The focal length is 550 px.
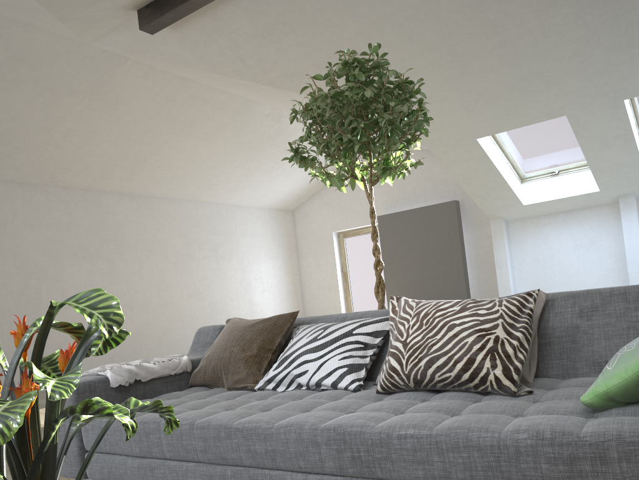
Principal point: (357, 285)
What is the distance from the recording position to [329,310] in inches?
459

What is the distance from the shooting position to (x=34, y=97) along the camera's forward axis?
6.11 meters

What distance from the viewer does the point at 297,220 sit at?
39.4ft

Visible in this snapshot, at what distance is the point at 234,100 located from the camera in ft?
25.2

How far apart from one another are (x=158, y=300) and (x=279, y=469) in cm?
785

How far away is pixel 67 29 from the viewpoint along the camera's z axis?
5.10 meters

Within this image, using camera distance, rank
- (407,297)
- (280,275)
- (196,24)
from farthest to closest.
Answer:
(280,275) > (407,297) > (196,24)

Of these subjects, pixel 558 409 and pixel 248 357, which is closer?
pixel 558 409

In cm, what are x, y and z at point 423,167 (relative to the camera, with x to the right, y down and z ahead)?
(123, -221, 1036)

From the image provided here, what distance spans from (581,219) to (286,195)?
5.70 metres

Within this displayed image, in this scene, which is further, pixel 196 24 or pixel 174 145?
pixel 174 145

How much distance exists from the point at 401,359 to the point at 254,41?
4.69m

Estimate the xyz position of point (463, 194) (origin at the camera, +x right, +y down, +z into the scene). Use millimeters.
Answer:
(1907, -1650, 9952)

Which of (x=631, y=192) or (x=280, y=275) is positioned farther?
(x=280, y=275)

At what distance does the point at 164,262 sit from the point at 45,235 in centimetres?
193

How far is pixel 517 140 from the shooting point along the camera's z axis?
24.0 ft

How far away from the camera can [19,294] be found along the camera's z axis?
716 centimetres

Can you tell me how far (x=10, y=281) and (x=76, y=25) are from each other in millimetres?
3622

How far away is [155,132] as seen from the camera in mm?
7580

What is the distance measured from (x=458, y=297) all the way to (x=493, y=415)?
8464 millimetres

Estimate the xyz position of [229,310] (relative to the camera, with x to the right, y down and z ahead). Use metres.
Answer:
(-2.36, 0.45, 10.21)

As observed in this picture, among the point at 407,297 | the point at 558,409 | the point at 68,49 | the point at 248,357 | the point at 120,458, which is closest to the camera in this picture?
the point at 558,409

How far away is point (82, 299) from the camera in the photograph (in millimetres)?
822
